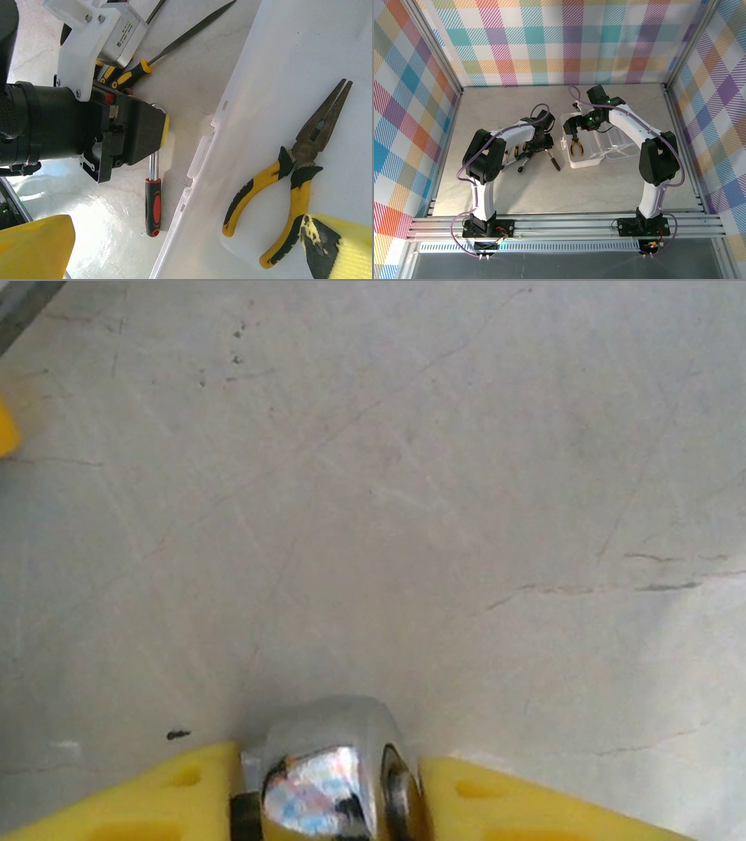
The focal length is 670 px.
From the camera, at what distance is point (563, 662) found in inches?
3.90

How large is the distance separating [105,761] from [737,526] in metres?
0.093

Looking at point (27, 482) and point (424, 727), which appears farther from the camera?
point (424, 727)

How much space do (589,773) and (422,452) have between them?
0.058m

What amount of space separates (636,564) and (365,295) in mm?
53

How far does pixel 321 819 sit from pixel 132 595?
0.035m

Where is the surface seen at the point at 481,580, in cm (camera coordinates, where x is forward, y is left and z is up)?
(9.2, -1.5, -0.2)

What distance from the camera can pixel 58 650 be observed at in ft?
0.269

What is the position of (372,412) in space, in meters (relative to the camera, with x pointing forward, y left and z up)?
(0.081, 0.000, 0.018)

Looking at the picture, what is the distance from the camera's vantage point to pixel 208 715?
3.52 inches

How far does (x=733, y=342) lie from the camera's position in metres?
0.089

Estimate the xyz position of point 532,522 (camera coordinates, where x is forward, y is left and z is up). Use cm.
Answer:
(9.1, -2.1, 0.5)

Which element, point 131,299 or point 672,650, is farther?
point 672,650

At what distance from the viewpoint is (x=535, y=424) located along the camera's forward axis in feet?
0.283

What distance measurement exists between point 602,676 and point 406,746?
0.031m

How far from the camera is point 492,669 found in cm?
9.7

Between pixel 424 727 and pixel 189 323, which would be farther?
pixel 424 727

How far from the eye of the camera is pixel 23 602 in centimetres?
7.9

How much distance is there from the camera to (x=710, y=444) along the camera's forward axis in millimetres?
93

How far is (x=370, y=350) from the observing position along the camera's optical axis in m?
0.079

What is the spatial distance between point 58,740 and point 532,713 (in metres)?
0.066
